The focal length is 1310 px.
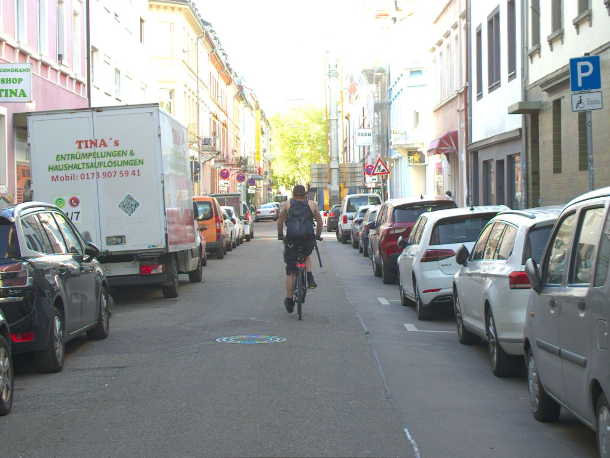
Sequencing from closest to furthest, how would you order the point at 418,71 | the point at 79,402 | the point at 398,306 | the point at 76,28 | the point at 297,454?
the point at 297,454
the point at 79,402
the point at 398,306
the point at 76,28
the point at 418,71

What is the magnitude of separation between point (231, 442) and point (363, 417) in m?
1.37

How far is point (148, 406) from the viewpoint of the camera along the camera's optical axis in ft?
32.6

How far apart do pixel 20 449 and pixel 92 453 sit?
0.55 m

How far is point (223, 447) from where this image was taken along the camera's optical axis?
26.5 ft

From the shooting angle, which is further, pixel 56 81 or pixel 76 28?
pixel 76 28

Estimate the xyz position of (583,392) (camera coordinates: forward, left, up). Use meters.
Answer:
(7.49, -1.60, -0.93)

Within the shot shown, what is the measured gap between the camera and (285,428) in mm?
8763

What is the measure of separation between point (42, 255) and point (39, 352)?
0.97 metres

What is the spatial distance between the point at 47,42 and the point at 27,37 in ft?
7.07

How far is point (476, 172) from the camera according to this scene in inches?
1746

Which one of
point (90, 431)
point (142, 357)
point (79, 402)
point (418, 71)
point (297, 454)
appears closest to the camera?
point (297, 454)

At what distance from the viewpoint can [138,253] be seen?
84.2 ft

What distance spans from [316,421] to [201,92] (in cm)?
6641

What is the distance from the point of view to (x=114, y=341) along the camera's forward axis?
14.8 m

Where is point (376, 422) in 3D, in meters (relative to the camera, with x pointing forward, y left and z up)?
(9.03, -0.49, -1.33)

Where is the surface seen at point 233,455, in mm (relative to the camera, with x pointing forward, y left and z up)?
(7697, 424, -1326)

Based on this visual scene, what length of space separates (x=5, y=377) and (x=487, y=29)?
109 feet

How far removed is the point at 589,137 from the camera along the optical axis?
2536cm

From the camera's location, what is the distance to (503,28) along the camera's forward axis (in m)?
37.8

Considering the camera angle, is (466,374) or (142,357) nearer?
(466,374)

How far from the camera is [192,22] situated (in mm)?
70325

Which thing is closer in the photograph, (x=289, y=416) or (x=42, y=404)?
(x=289, y=416)
